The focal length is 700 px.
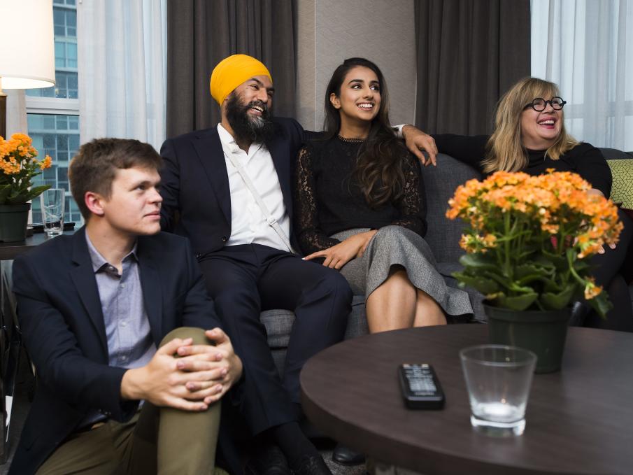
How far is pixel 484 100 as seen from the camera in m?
4.03

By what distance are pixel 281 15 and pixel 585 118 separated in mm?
1713

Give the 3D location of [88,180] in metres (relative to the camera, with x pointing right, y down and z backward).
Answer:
(-0.52, -0.13, -1.61)

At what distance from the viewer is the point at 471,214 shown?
1.28 meters

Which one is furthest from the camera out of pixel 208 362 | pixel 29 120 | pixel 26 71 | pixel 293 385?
pixel 29 120

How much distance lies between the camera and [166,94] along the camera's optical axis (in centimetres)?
353

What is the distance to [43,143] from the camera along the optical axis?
3.46 metres

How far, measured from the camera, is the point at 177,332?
142 centimetres

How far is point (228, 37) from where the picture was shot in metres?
3.62

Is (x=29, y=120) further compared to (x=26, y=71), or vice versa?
(x=29, y=120)

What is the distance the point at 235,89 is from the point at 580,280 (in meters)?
1.90

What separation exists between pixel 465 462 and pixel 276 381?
1119 mm

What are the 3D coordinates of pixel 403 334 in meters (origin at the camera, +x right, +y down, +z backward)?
(0.20, 0.22, -1.59)

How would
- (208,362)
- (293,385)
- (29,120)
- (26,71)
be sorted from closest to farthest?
(208,362)
(293,385)
(26,71)
(29,120)

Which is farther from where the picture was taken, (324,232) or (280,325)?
(324,232)

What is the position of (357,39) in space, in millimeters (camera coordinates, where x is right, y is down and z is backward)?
(226, -1104, -3894)

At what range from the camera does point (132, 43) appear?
3.45 m

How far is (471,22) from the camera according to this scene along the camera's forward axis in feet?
13.2

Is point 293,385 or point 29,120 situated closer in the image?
point 293,385

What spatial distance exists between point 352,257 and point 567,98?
6.35 feet

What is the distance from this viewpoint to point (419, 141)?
2791mm

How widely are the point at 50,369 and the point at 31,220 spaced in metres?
2.02

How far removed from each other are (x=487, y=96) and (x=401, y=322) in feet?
7.29
